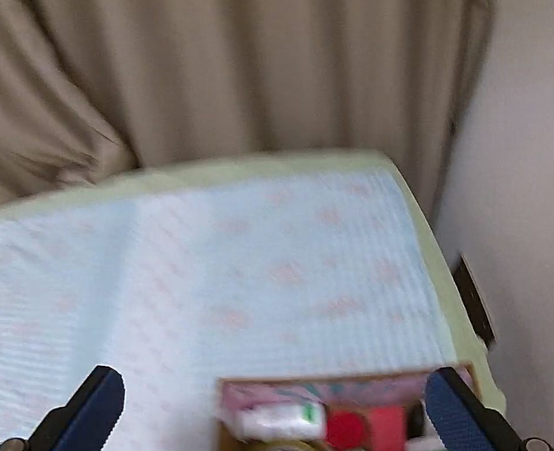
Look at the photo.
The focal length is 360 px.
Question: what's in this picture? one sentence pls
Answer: A blurry view of a pale blue and white cover with a light green border, with an open box of small items at the bottom and beige-brown curtains behind.

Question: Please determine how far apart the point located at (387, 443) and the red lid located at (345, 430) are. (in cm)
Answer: About 5.5 cm.

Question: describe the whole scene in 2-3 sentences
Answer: A pale blue and white patterned cover with a light green edge is spread over a flat surface, with beige-brown curtains behind it and a plain greyish wall on the right. Near the bottom is an open box holding a white bottle-like item with a green end, some red items and other small things. Two dark gripper fingers show at the bottom corners.

